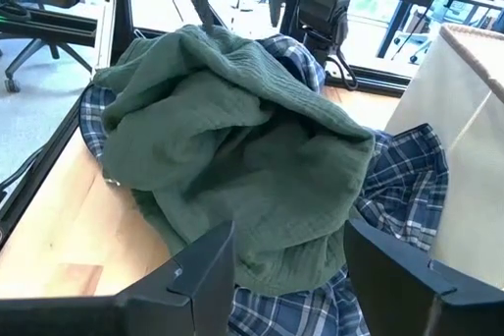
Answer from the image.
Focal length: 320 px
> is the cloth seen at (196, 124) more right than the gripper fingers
no
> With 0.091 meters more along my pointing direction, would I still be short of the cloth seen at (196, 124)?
yes
